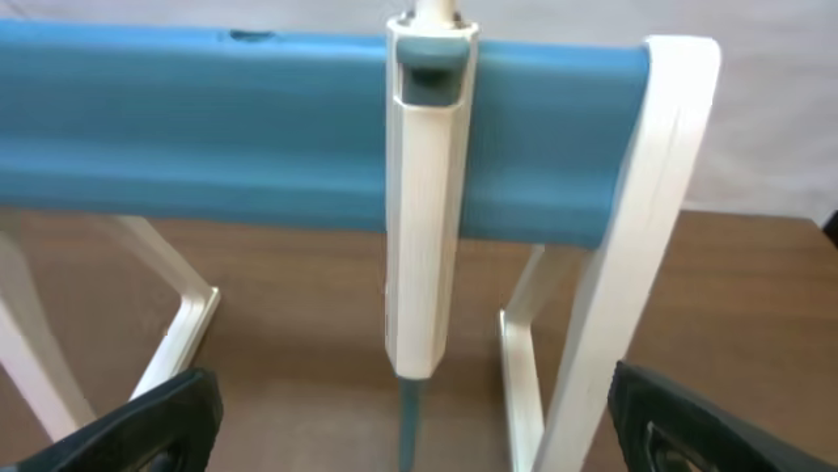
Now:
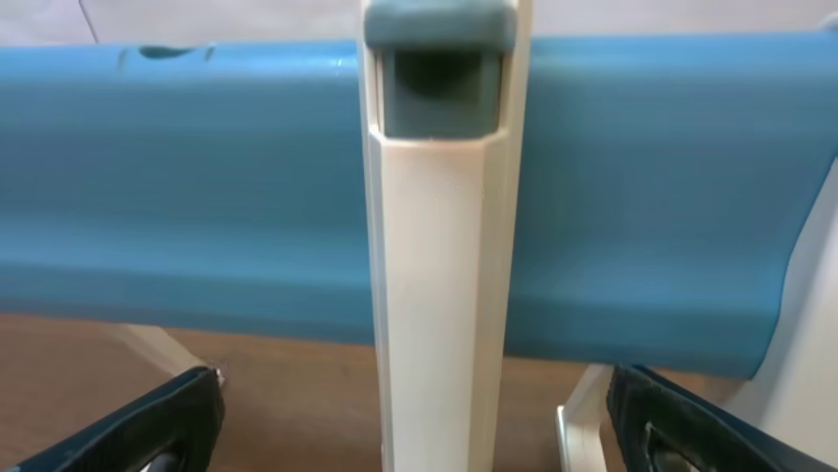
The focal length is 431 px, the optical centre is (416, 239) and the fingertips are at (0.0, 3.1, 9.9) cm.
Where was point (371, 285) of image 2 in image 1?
[385, 190]
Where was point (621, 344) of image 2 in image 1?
[526, 229]
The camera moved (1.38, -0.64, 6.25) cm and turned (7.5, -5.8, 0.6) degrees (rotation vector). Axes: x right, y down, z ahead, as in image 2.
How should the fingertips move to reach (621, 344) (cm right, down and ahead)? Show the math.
In image 1: (526, 229)
Lens distortion: small
With the camera's turn undone = (526, 229) rotated by (-7.5, 5.8, -0.6) degrees = (575, 285)
Parallax in y = 285 - 344 = -59 px
Pixels from centre = 285 - 239 = 46 px
Depth = (focal length * move down - pixels from centre * move ahead) / parallax = (431 * (-0.64) - 46 * 6.25) / (-59) = (-275.84 - 287.5) / (-59) = -563.34 / (-59) = 9.5 cm
Right of the camera = (x - centre x) * depth / focal length = (621 - 416) * 9.5 / 431 = 4.5 cm
Down from the camera = (y - centre y) * depth / focal length = (344 - 239) * 9.5 / 431 = 2.3 cm
From the fingertips = (right, down, depth) - fingertips = (4.5, 2.3, 9.5) - (0.0, 3.1, 9.9) = (4.5, -0.8, -0.4) cm
Between the fingers? maybe
